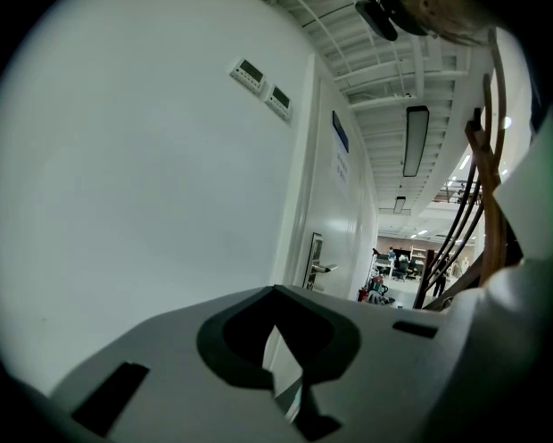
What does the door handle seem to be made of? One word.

Metal

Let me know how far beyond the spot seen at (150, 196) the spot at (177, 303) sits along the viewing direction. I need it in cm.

3.1 cm.

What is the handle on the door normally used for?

Opening and closing the door

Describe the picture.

A wide-angle view past a gripper shows a white wall with two small panels, a door with a handle, and a bright room with ceiling lights in the background.

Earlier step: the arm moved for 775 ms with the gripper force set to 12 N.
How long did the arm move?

The arm moved for 775 ms.

